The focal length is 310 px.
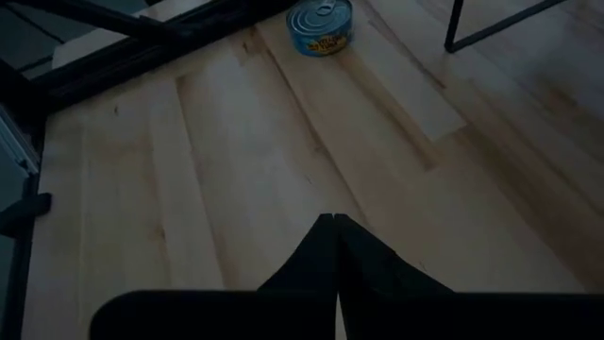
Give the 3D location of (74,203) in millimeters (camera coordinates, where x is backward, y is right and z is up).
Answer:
(-351, -266, -38)

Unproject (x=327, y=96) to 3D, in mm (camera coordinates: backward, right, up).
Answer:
(-359, 27, 86)

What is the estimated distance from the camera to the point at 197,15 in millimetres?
466

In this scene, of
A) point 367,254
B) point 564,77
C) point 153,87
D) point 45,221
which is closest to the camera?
point 367,254

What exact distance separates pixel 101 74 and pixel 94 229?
24.7 cm

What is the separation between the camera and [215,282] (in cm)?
27.2

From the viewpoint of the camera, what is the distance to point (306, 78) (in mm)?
381

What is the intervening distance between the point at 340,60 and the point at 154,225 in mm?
288

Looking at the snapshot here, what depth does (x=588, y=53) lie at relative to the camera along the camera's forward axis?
1.048ft

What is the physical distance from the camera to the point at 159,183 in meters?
0.34

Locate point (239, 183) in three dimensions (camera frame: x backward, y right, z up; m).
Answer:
(-0.321, -0.067, -0.014)

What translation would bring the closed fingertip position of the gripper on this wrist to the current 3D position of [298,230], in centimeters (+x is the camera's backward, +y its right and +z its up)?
(-17.2, -1.5, -3.7)

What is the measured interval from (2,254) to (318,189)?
354 mm

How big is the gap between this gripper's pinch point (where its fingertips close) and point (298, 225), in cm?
17.9

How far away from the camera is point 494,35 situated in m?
0.36

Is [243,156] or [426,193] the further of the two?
[243,156]

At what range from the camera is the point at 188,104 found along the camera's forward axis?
0.40 metres

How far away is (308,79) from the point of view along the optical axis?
1.247 ft

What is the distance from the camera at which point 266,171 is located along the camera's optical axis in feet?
1.06

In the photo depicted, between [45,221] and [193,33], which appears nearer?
[45,221]

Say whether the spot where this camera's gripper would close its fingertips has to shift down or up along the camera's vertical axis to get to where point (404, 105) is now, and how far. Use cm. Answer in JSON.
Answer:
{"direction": "up", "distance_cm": 8.9}

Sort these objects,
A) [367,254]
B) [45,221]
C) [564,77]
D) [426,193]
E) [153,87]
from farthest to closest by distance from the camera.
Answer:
[153,87]
[45,221]
[564,77]
[426,193]
[367,254]

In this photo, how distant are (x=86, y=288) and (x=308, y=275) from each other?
326 mm

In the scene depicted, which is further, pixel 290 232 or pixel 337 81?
pixel 337 81

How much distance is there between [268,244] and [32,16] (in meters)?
0.57

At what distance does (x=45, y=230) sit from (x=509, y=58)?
0.55 m

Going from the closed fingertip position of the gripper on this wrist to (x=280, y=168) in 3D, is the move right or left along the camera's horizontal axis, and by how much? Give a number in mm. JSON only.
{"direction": "left", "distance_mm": 34}
